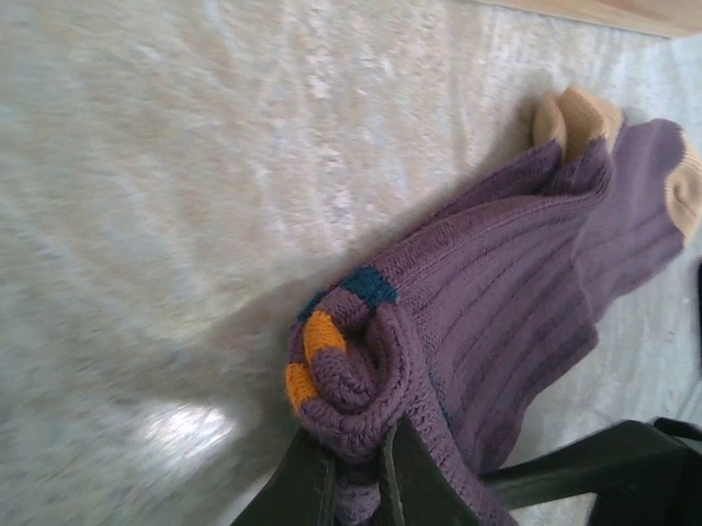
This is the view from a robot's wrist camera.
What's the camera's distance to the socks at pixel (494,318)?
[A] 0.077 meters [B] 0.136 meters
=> B
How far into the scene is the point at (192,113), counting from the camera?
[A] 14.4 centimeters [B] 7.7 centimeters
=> B
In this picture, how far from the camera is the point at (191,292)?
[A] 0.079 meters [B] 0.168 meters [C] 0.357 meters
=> A
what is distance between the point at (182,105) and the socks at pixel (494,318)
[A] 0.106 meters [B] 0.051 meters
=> A
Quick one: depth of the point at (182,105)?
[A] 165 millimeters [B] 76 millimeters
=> B
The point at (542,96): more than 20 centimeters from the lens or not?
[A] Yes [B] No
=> B
